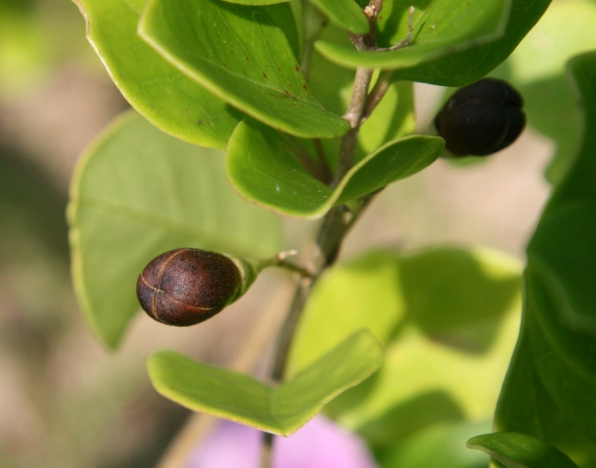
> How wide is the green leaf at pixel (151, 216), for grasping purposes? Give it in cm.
2.9 cm
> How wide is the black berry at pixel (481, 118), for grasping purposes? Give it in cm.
1.1 cm
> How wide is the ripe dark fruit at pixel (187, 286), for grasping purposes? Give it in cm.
0.9 cm
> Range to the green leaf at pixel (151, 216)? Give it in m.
0.160 m
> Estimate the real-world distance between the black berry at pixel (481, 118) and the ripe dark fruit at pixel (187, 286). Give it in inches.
1.6 in
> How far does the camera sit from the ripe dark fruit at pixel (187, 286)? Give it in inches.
4.5 in
